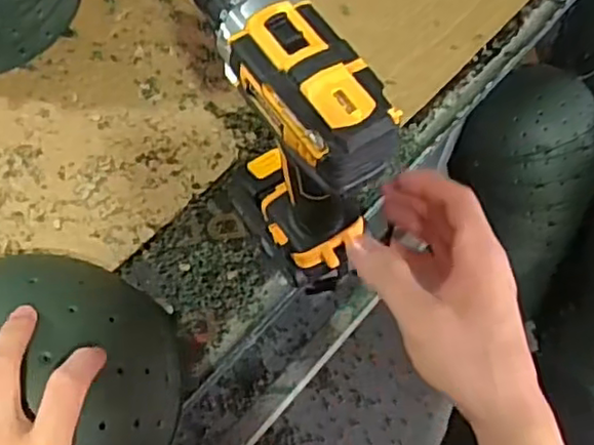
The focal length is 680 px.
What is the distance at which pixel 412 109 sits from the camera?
0.62 meters

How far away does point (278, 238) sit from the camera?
497mm

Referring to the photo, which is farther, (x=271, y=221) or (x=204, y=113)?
(x=204, y=113)

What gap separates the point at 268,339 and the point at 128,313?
87.6cm

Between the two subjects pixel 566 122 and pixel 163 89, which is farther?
pixel 566 122

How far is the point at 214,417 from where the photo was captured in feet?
3.98

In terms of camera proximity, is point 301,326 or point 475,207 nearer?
point 475,207

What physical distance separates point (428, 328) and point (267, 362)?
0.95m

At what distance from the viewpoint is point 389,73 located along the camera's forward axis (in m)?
0.65

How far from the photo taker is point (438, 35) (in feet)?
2.21

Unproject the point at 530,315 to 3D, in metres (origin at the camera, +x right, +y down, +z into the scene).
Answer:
(0.457, 0.182, 1.318)

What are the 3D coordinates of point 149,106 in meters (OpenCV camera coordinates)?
(-0.132, -0.104, 0.607)

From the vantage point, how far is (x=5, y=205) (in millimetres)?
551

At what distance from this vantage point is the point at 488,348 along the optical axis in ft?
1.14

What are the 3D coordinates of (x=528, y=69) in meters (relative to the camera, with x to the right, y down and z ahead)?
(0.357, -0.235, 1.048)

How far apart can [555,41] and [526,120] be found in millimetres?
285

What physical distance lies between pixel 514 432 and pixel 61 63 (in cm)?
50.8

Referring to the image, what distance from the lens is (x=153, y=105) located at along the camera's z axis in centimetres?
60.7

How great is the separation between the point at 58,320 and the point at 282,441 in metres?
0.86

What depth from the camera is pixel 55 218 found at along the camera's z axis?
54.6cm

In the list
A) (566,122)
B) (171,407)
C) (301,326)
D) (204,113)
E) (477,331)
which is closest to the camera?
(477,331)

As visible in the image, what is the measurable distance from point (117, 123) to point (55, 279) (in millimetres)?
209

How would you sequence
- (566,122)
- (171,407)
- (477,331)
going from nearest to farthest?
(477,331) < (171,407) < (566,122)
